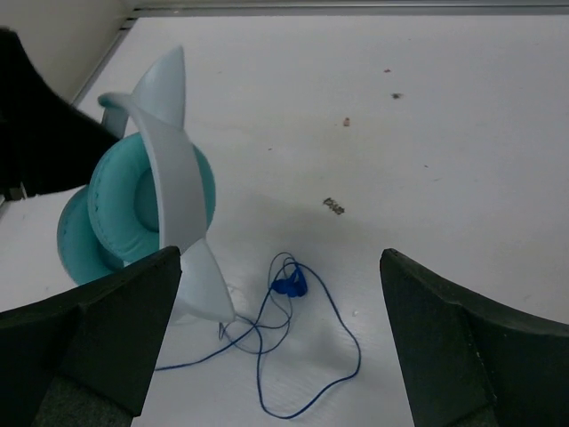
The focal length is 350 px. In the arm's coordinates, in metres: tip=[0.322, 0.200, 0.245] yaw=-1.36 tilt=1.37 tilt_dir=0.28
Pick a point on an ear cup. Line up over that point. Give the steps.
Ear cup: pixel (85, 260)
Going straight down, the gripper lands at: (361, 333)
Gap right in the picture: about -0.158 m
Gap up in the picture: about 0.027 m
Picture right, in the arm's axes = (cos(yaw), sin(yaw)) = (cos(-1.36), sin(-1.36)) = (0.209, -0.978)
Picture up, in the arm's axes = (-sin(yaw), cos(yaw)) = (0.978, 0.209)
Move = gap right * picture right + gap up * picture up = -0.158 * (0.209, -0.978) + 0.027 * (0.978, 0.209) = (-0.007, 0.160) m
Goal = tip + move = (0.322, 0.200) + (-0.007, 0.160) = (0.315, 0.360) m
Length of the move = sqrt((-0.007)^2 + 0.160^2) = 0.160 m
Already lined up (within 0.02 m)? 0.160 >= 0.02, so no
